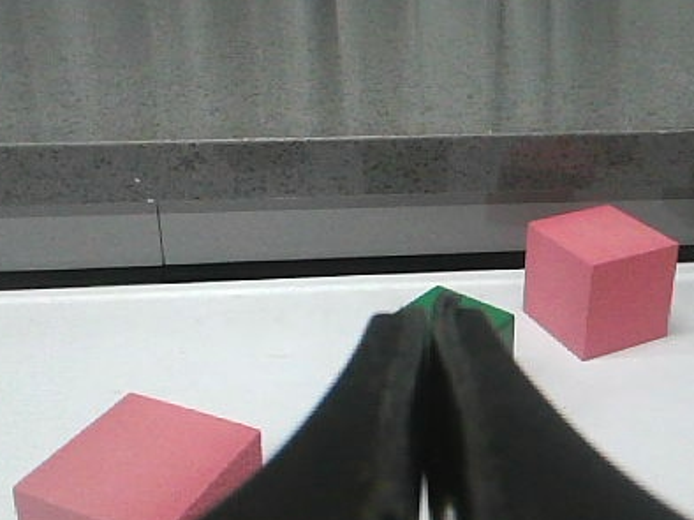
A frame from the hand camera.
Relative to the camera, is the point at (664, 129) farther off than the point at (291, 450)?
yep

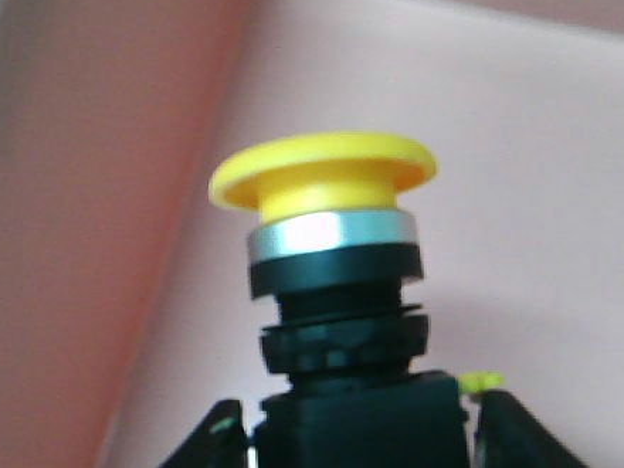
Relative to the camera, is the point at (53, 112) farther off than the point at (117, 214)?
nope

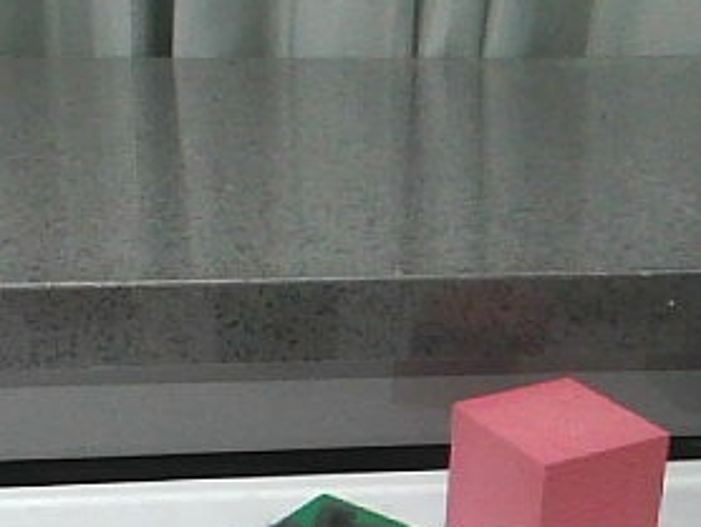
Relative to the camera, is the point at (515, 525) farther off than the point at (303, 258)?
nope

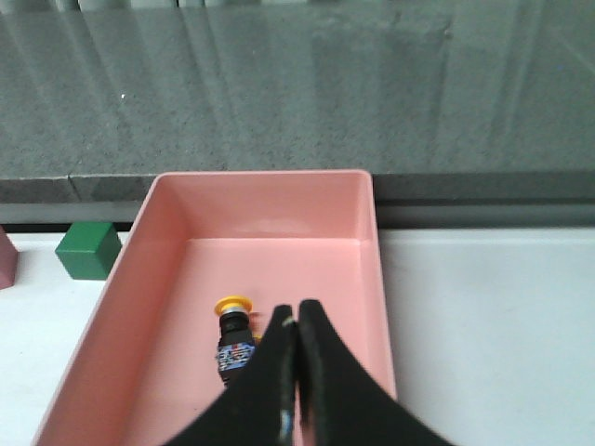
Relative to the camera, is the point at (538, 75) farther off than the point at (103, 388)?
yep

